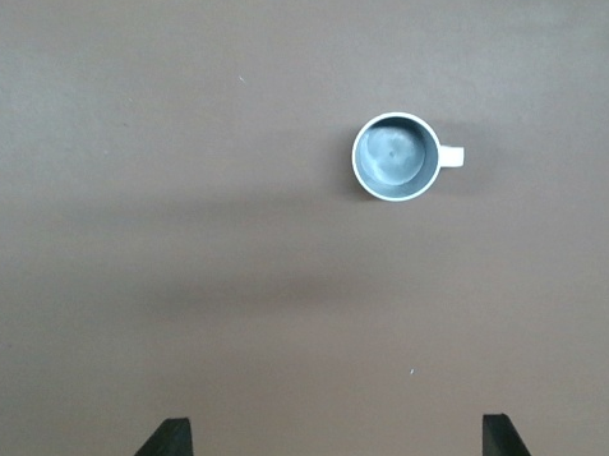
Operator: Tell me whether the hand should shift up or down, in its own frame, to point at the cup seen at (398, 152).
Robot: The gripper should go up.
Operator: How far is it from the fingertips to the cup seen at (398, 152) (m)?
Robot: Looks like 0.411 m.
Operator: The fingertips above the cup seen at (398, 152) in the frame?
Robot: No.
